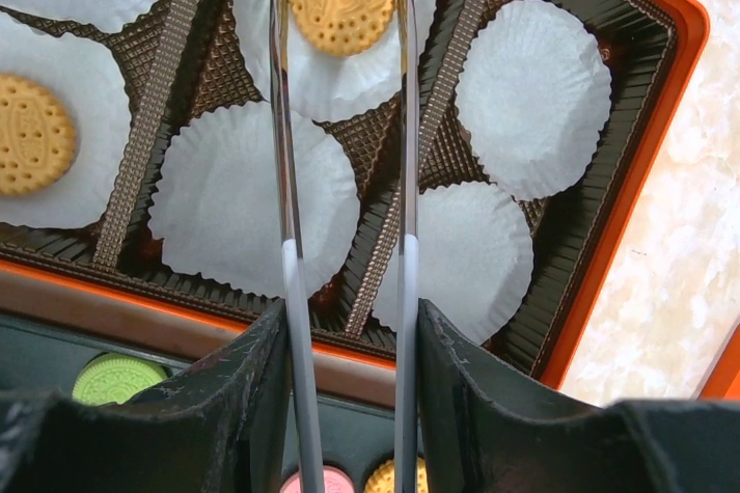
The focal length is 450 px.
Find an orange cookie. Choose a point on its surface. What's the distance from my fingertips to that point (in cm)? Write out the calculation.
Where the fingertips would meet: at (356, 309), depth ≈ 14.9 cm
Orange cookie: at (3, 129), depth ≈ 18.0 cm
Ahead = object depth - fingertip depth = 18.0 - 14.9 = 3.1 cm
Right of the fingertips ≈ -14.5 cm
Down from the fingertips ≈ -6.8 cm
Straight-line distance = √(ahead² + right² + down²) = √(3.1² + (-14.5)² + (-6.8)²) = 16.3 cm
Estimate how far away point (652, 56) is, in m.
0.22
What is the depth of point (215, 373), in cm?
8.6
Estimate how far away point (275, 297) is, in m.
0.21
